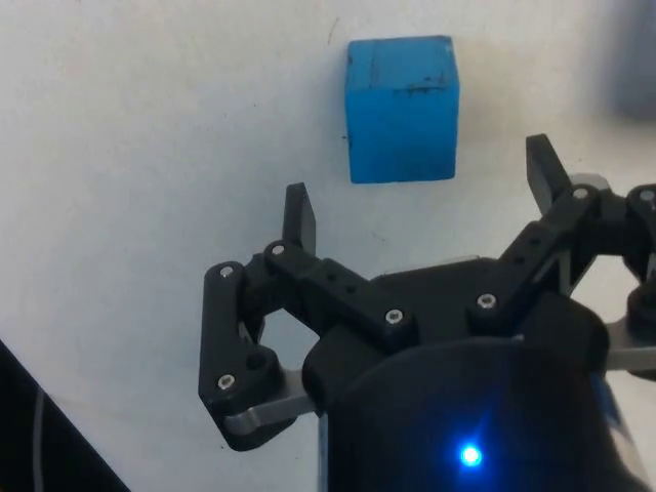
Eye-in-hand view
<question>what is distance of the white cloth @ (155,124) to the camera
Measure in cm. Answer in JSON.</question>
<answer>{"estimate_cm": 34.2}</answer>
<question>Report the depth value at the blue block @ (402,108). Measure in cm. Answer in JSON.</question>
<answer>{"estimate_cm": 27.0}</answer>
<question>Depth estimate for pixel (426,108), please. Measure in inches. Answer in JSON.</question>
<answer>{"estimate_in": 10.6}</answer>
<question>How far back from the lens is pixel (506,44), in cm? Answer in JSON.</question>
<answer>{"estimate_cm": 30.0}</answer>
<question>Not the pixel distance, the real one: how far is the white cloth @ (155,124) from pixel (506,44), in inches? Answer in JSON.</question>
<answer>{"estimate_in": 7.4}</answer>
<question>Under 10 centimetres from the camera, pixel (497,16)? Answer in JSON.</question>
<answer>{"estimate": false}</answer>
